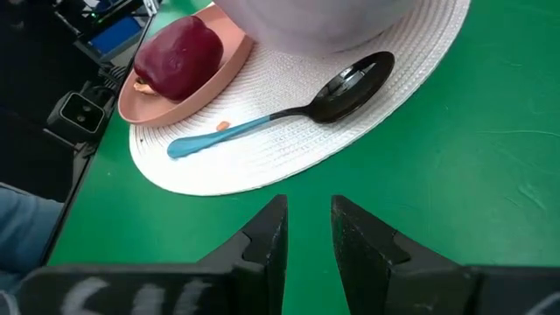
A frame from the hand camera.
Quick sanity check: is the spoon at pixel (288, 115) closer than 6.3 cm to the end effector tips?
Nope
